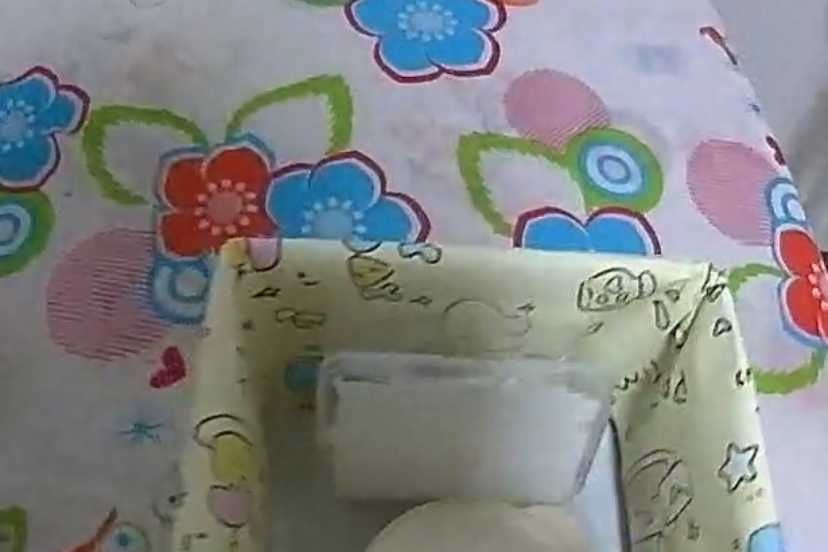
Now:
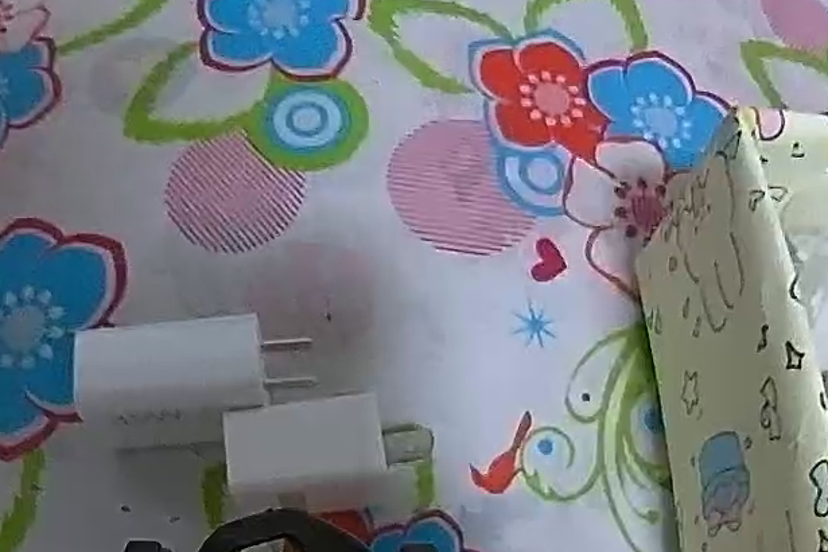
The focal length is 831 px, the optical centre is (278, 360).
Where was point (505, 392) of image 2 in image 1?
[100, 488]
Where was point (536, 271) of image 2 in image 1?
[155, 378]
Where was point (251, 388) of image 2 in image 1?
out of view
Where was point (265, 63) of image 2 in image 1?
out of view
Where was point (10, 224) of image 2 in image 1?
out of view
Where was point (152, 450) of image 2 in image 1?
out of view
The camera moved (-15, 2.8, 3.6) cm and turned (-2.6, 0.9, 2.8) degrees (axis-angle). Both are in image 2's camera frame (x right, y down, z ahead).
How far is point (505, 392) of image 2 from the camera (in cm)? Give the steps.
In image 1: (100, 488)
Lens distortion: small
With the camera's turn undone = (100, 488) rotated by (2.6, -0.9, -2.8) degrees = (93, 459)
Disparity in x = 93 - 505 = -412 px
Pixels from centre = 93 - 278 = -185 px
Depth = (focal length * move right - pixels from centre * move ahead) / disparity = (831 * (-15) - (-185) * 3.6) / (-412) = (-12465 - (-666)) / (-412) = -11799 / (-412) = 28.6 cm
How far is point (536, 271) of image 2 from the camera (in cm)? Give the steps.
In image 1: (155, 378)
Lens distortion: too large to triangulate
Depth: about 29.5 cm
